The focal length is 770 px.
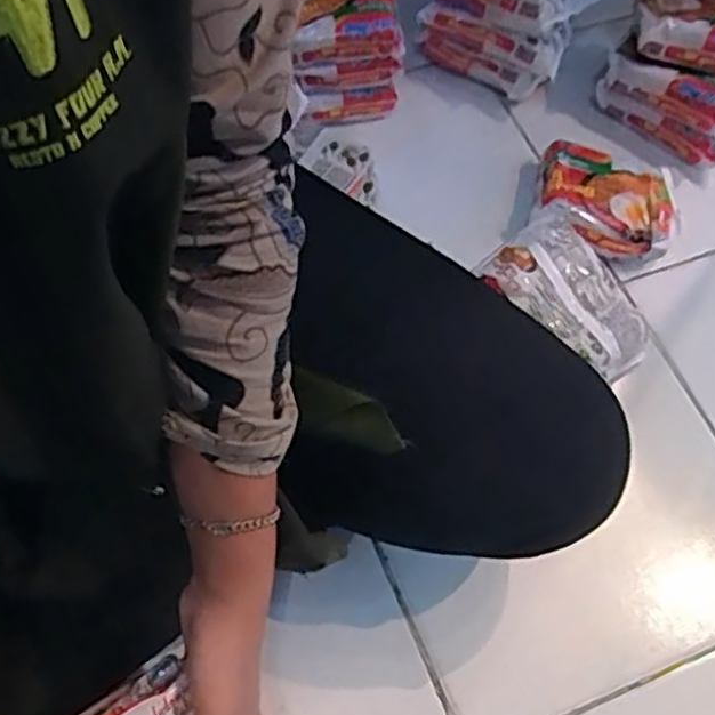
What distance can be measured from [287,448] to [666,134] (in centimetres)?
57.1

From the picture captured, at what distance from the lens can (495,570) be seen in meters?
0.567

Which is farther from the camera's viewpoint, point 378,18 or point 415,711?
point 378,18

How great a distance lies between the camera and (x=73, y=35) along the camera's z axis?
20.5 centimetres

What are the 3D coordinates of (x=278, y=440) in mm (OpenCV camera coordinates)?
(-41, 42, 389)

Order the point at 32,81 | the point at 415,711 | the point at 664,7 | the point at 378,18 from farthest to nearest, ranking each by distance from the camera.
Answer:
the point at 664,7 → the point at 378,18 → the point at 415,711 → the point at 32,81

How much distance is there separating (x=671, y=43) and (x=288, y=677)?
646 mm

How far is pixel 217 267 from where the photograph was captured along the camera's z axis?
0.349 m

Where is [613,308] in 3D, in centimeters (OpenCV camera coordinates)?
(19.2, -3.5, 59.5)

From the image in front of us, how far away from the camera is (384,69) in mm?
723

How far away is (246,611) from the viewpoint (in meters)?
0.396

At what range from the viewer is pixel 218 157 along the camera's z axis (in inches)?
12.75

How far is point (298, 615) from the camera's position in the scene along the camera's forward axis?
542mm

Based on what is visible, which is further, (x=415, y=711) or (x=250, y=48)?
(x=415, y=711)

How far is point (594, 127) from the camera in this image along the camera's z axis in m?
0.817

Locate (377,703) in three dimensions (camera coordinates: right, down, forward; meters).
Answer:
(0.014, 0.240, 0.522)

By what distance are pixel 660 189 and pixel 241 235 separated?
515mm

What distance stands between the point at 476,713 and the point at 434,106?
57.8 cm

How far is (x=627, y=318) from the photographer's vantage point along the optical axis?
1.956ft

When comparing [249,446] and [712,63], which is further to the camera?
[712,63]

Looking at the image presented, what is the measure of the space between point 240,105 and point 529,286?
1.060 ft

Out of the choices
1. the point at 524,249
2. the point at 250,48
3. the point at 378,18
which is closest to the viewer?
the point at 250,48

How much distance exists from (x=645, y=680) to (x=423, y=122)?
1.820 ft
